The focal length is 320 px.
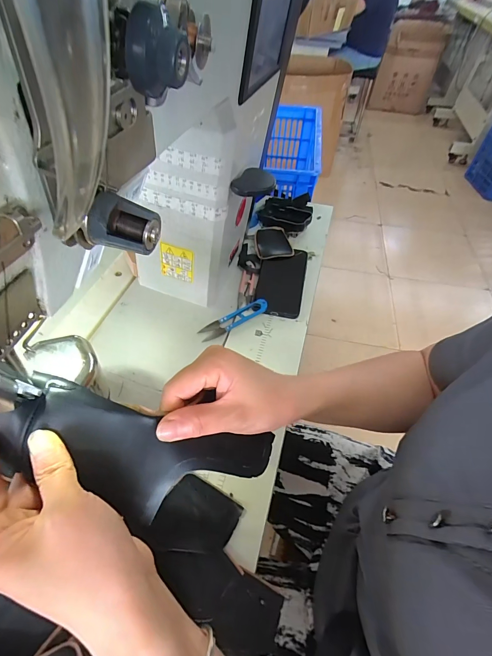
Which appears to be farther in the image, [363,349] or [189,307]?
[363,349]

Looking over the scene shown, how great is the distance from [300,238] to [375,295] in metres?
1.152

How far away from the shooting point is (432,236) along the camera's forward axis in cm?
199.2

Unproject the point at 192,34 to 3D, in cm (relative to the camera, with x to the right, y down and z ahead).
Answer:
(-2.7, -14.4, 15.1)

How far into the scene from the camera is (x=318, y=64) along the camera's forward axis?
81.02 inches

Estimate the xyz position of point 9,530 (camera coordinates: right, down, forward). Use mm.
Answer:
(-129, 110, 168)

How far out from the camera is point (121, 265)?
515mm

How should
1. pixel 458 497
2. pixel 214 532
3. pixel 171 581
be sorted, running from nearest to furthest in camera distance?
pixel 458 497 < pixel 171 581 < pixel 214 532

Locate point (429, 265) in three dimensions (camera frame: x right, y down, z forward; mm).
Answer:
(1071, -374, 1920)

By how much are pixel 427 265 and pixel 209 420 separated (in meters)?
2.066

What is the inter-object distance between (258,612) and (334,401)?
197 millimetres

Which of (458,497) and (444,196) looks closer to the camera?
(458,497)

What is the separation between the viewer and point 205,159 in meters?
0.324

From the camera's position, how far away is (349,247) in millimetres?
1865

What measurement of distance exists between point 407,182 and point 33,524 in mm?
2766

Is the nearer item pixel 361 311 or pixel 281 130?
pixel 281 130

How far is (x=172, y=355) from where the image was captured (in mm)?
445

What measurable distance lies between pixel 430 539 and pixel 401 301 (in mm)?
1588

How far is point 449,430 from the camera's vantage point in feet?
0.785

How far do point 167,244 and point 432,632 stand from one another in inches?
16.71

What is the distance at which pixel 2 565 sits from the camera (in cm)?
15.6

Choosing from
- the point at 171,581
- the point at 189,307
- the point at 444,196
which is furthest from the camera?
the point at 444,196

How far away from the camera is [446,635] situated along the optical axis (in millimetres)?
177
